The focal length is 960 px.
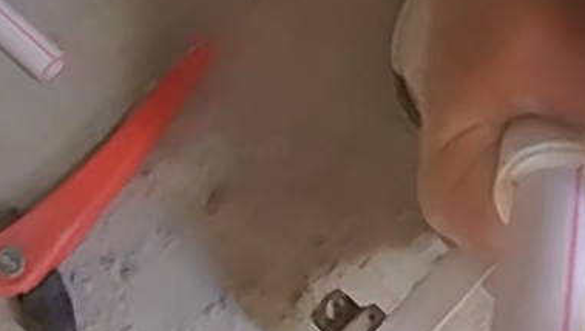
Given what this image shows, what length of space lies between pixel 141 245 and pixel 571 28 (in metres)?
0.339

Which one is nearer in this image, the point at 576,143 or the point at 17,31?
the point at 576,143

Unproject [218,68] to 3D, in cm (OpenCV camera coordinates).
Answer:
(-4.1, -5.4, 53.6)

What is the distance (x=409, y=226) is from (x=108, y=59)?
19.1 cm

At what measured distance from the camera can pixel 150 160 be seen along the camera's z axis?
52.2 centimetres

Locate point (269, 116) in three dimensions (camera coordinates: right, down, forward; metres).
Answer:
(-0.013, -0.027, 0.536)

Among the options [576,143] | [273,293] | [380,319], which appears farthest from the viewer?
[273,293]

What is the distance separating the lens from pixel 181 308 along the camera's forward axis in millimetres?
504

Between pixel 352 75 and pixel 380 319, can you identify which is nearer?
pixel 380 319

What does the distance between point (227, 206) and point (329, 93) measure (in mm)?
88

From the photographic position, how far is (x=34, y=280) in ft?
1.614

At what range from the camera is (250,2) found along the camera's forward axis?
550 mm

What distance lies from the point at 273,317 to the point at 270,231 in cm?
4.7

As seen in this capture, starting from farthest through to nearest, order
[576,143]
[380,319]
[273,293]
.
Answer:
1. [273,293]
2. [380,319]
3. [576,143]

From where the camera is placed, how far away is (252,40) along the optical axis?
54.4cm

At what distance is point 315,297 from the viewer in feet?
1.670

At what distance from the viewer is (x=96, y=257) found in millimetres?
512

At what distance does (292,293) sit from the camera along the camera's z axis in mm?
509

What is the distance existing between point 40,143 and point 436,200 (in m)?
0.329

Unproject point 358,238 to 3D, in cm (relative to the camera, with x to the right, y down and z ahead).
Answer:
(3.6, 4.0, 51.5)

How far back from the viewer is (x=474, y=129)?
23.9 centimetres

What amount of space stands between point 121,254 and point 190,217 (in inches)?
1.65
